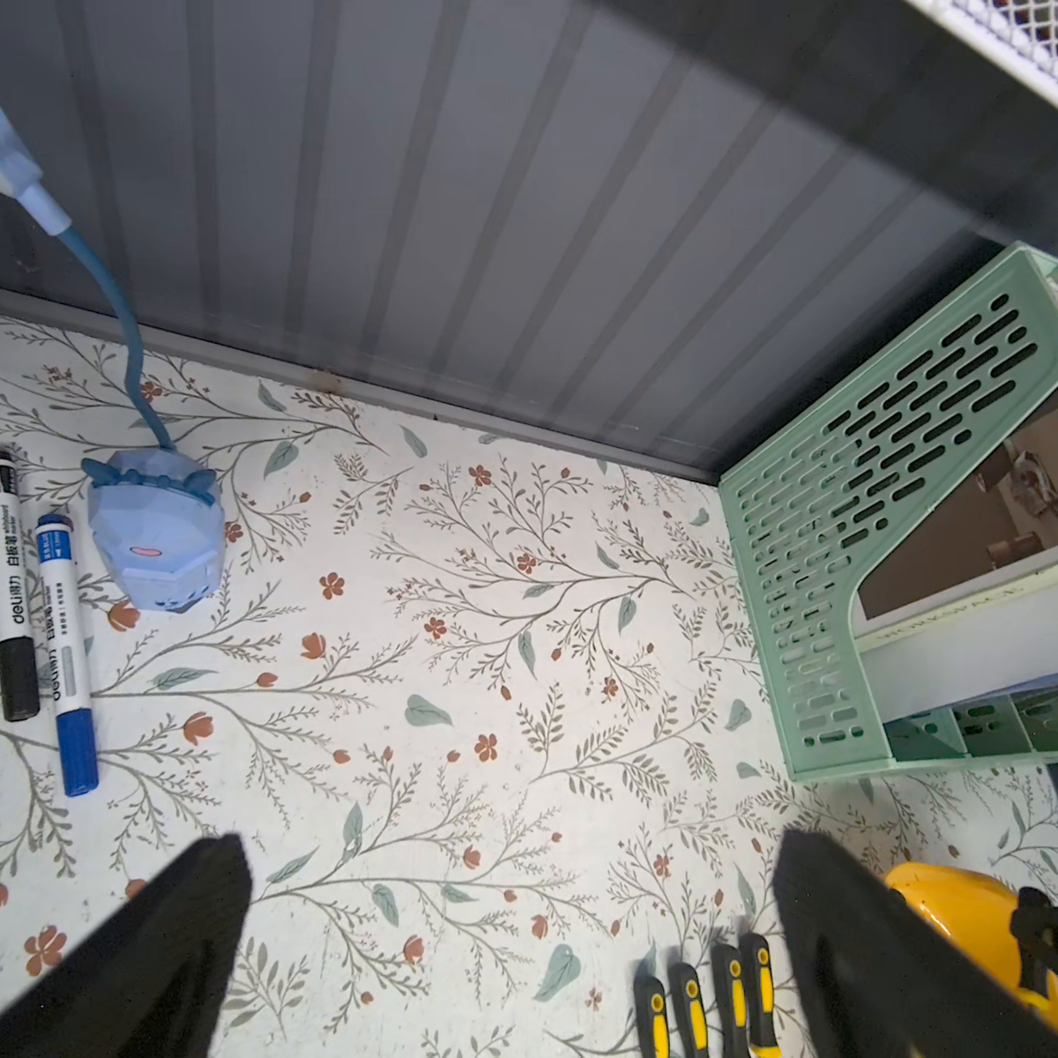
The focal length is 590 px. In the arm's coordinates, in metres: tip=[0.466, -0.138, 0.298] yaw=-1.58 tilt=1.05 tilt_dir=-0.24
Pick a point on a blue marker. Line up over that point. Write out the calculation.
Blue marker: pixel (66, 644)
Going straight down, the gripper lands at: (309, 893)
Gap right in the picture ≈ -0.140 m
Gap up in the picture ≈ 0.103 m
Picture right, in the arm's axes = (cos(yaw), sin(yaw)) = (cos(-1.58), sin(-1.58)) = (-0.009, -1.000)
Picture up, in the arm's axes = (-sin(yaw), cos(yaw)) = (1.000, -0.009)
Move = gap right × picture right + gap up × picture up = -0.140 × (-0.009, -1.000) + 0.103 × (1.000, -0.009) = (0.104, 0.139) m
New position = tip + move = (0.466, -0.138) + (0.104, 0.139) = (0.570, 0.001) m
Distance to move = √(0.104² + 0.139²) = 0.174 m
Already lined up (within 0.02 m)? 0.174 ≥ 0.02, so no
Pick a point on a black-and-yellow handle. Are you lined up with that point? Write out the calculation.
Black-and-yellow handle: pixel (754, 949)
Going straight down, the gripper lands at: (309, 893)
Gap right in the picture ≈ 0.280 m
Gap up in the picture ≈ -0.029 m
Picture right, in the arm's axes = (cos(yaw), sin(yaw)) = (cos(-1.58), sin(-1.58)) = (-0.009, -1.000)
Picture up, in the arm's axes = (-sin(yaw), cos(yaw)) = (1.000, -0.009)
Move = gap right × picture right + gap up × picture up = 0.280 × (-0.009, -1.000) + (-0.029) × (1.000, -0.009) = (-0.032, -0.280) m
New position = tip + move = (0.466, -0.138) + (-0.032, -0.280) = (0.434, -0.418) m
Distance to move = √((-0.032)² + (-0.280)²) = 0.282 m
Lined up (within 0.02 m)? 0.282 ≥ 0.02, so no
